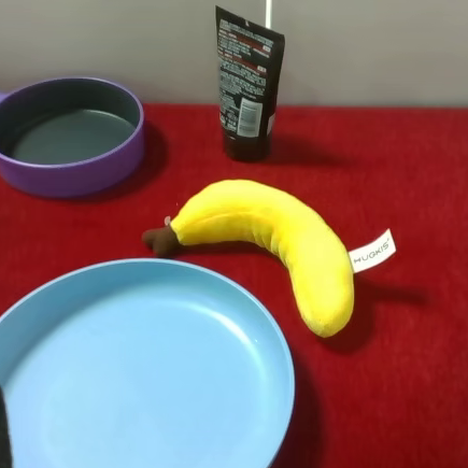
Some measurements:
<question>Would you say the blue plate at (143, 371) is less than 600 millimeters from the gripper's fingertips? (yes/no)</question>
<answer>Yes.</answer>
